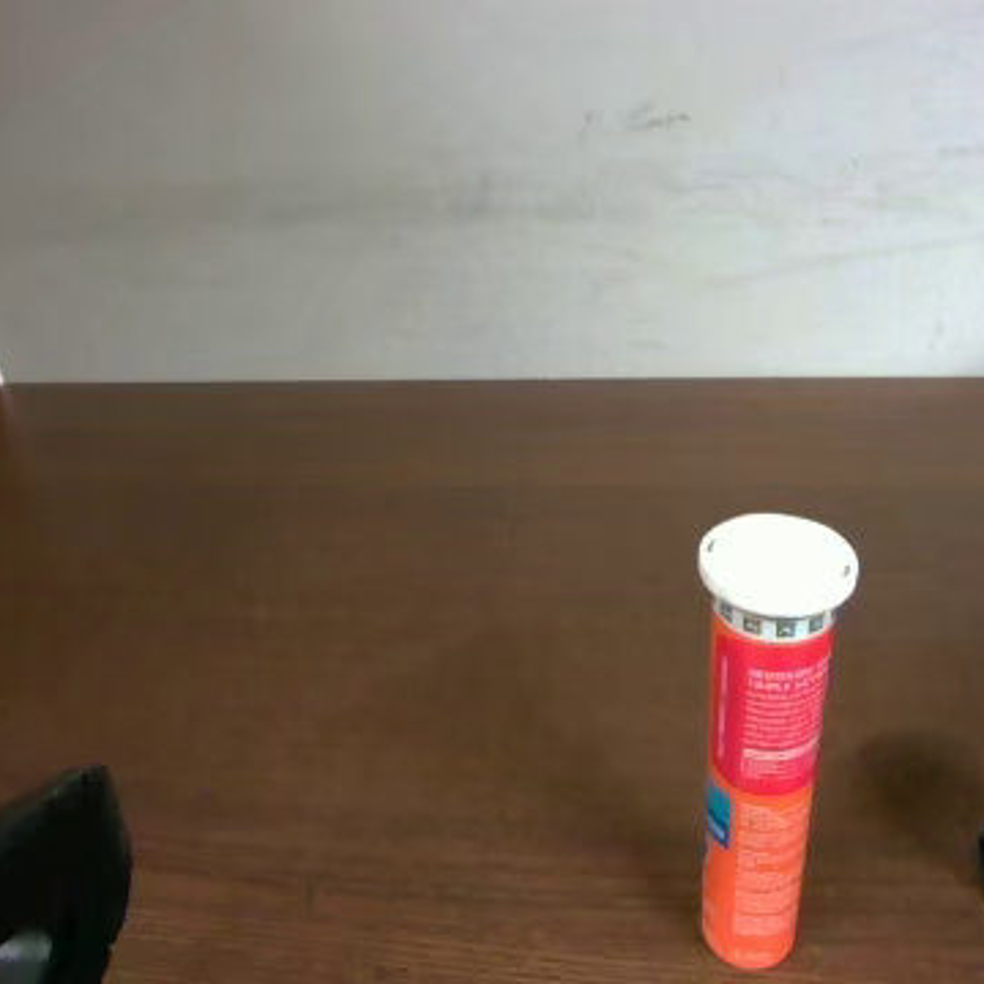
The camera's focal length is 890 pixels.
is the white cap near [774, 561] more right than the gripper fingers
Reply YES or NO. YES
